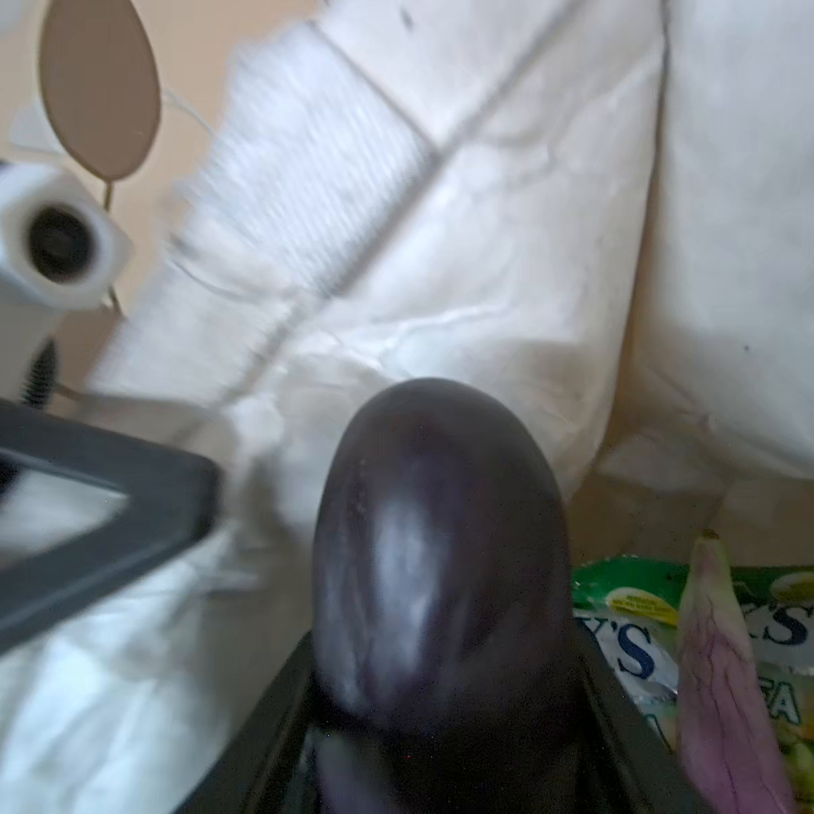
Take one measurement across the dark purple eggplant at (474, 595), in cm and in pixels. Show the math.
Physical size ≈ 4.0 cm
Endpoints: (313, 596), (569, 595)
Size in pixels = sqrt((569 - 313)^2 + (596 - 595)^2) = 256 px
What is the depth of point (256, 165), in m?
0.097
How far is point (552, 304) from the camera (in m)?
0.109
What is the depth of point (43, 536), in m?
0.090
